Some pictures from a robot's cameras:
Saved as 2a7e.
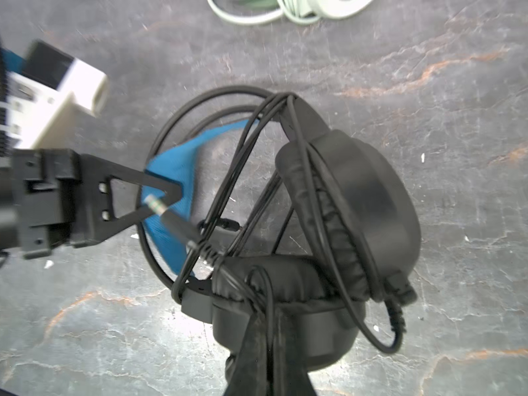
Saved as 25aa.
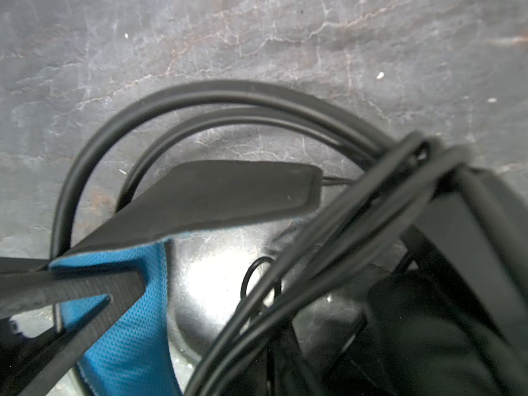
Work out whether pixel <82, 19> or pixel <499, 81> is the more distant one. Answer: pixel <82, 19>
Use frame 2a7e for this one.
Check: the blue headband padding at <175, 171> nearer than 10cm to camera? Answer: No
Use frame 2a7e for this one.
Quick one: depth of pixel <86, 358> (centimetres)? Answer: 24.8
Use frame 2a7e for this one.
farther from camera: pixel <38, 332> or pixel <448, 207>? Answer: pixel <38, 332>
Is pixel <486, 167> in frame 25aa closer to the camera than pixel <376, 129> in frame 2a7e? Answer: Yes
